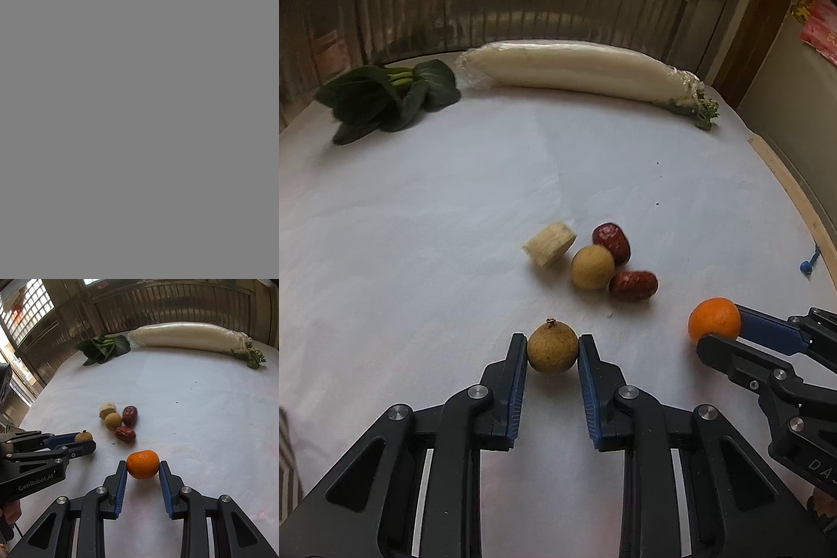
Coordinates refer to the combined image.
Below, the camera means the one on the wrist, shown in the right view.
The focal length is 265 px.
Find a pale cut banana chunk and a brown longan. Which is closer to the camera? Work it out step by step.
Pale cut banana chunk: pixel (550, 250), depth: about 13.9 cm
Brown longan: pixel (552, 349), depth: about 10.7 cm
Comparison: 10.7 < 13.9
Closer: brown longan
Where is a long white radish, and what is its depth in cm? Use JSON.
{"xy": [574, 73], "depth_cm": 23.0}
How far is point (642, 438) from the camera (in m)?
0.06
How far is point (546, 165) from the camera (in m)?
0.20
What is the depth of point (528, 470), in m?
0.11
